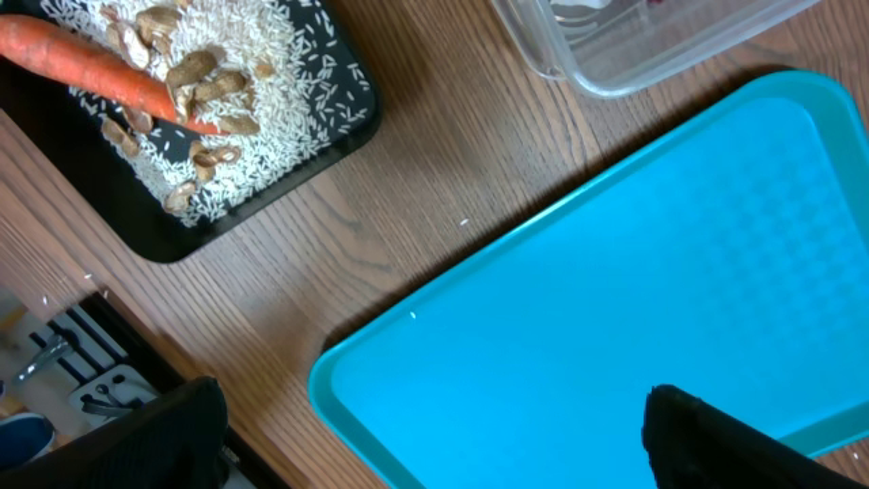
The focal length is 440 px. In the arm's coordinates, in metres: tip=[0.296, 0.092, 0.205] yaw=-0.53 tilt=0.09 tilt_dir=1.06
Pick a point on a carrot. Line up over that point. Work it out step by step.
Carrot: pixel (46, 49)
Where the gripper would land: (436, 182)
Error right in the image ≈ -0.219 m
Error up in the image ≈ 0.080 m
Image right, in the arm's axes = (cos(yaw), sin(yaw)) = (cos(-0.53), sin(-0.53)) = (0.863, -0.506)
Image up, in the arm's axes = (-sin(yaw), cos(yaw)) = (0.506, 0.863)
Move = error right × image right + error up × image up = -0.219 × (0.863, -0.506) + 0.080 × (0.506, 0.863) = (-0.149, 0.180) m
Target = tip + move = (0.296, 0.092) + (-0.149, 0.180) = (0.147, 0.272) m
Length of the move = √((-0.149)² + 0.180²) = 0.234 m
Lined up before moving (within 0.02 m)? 0.234 ≥ 0.02, so no
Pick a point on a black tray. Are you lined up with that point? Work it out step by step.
Black tray: pixel (37, 102)
Where the gripper would land: (436, 182)
Error right in the image ≈ -0.249 m
Error up in the image ≈ 0.051 m
Image right, in the arm's axes = (cos(yaw), sin(yaw)) = (cos(-0.53), sin(-0.53)) = (0.863, -0.506)
Image up, in the arm's axes = (-sin(yaw), cos(yaw)) = (0.506, 0.863)
Move = error right × image right + error up × image up = -0.249 × (0.863, -0.506) + 0.051 × (0.506, 0.863) = (-0.189, 0.170) m
Target = tip + move = (0.296, 0.092) + (-0.189, 0.170) = (0.107, 0.262) m
Length of the move = √((-0.189)² + 0.170²) = 0.254 m
Lined up (within 0.02 m)? 0.254 ≥ 0.02, so no
